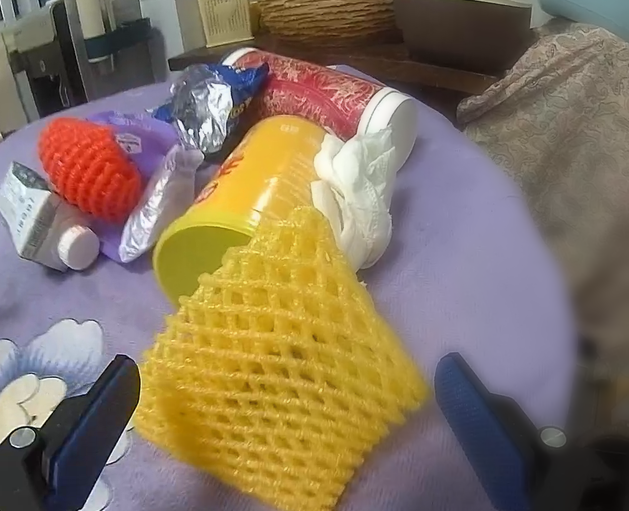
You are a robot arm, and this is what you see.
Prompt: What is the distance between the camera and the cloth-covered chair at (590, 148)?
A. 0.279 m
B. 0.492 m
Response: B

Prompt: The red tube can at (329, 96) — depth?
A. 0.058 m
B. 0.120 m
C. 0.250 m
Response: C

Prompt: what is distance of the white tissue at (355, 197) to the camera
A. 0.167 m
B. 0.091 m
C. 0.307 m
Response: A

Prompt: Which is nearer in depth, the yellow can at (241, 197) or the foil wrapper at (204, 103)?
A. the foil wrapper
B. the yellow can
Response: B

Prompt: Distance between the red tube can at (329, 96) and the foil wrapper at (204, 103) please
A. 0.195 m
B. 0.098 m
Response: B

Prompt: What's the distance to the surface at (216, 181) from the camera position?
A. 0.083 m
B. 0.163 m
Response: B

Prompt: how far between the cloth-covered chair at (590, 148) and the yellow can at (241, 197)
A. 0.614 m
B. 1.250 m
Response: A

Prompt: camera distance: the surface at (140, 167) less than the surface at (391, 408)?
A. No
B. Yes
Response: A

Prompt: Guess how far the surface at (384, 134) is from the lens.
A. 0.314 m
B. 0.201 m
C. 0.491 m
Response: B

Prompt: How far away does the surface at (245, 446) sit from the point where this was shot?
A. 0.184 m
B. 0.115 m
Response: B

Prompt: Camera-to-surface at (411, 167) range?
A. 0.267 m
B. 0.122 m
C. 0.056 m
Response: A

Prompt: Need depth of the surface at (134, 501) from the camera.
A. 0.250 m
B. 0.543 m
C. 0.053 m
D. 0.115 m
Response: D

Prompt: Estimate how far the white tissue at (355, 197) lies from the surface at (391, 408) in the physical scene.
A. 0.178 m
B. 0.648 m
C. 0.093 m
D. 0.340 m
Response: C

